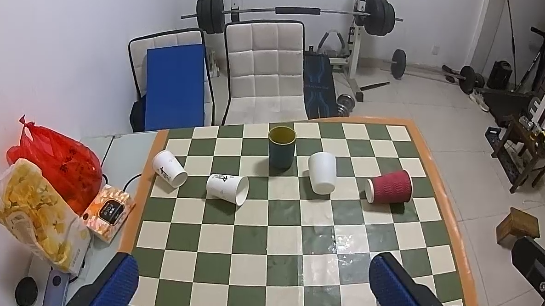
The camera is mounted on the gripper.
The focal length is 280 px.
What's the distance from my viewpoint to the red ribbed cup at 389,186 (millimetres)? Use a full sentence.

Seen from the camera, the red ribbed cup at 389,186 lies at a depth of 625 millimetres.

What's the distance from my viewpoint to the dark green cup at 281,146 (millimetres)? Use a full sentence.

Seen from the camera, the dark green cup at 281,146 lies at a depth of 686 millimetres.

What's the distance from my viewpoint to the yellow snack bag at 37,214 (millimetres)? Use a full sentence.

Seen from the camera, the yellow snack bag at 37,214 lies at a depth of 459 millimetres.

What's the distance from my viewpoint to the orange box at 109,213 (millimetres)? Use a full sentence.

Seen from the camera, the orange box at 109,213 lies at a depth of 632 millimetres.

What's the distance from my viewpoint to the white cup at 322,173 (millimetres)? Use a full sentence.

Seen from the camera, the white cup at 322,173 lies at a depth of 669 millimetres.

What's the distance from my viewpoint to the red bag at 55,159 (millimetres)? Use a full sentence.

Seen from the camera, the red bag at 55,159 lies at a depth of 607 millimetres.

